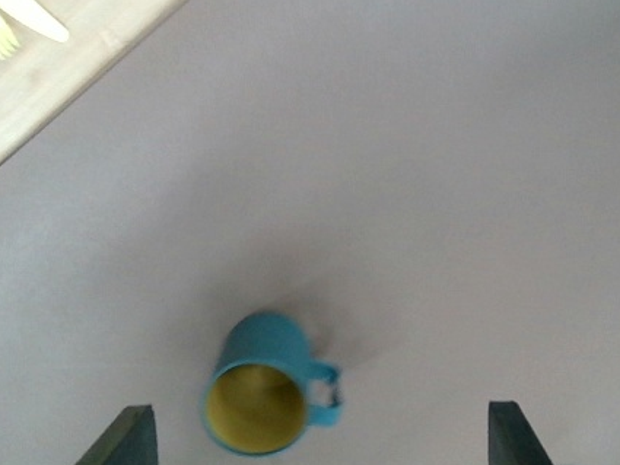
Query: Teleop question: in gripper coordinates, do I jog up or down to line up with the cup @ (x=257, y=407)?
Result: Move down.
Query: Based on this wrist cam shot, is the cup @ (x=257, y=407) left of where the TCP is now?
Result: yep
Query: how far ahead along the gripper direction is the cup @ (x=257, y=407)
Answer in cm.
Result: The cup @ (x=257, y=407): 30.9 centimetres.
